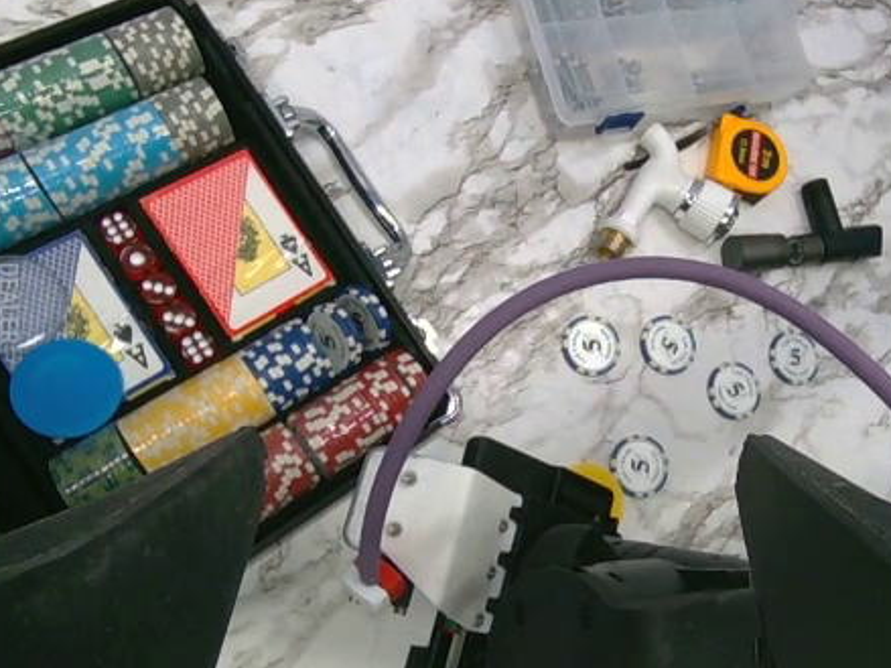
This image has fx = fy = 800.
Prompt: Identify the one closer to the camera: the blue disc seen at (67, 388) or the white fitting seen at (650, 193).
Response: the blue disc

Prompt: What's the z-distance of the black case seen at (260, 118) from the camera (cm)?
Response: Its depth is about 45.0 centimeters.

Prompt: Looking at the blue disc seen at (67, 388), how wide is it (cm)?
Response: Just about 5.1 centimeters.

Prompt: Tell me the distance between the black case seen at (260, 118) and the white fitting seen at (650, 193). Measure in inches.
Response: I'd say 9.8 inches.

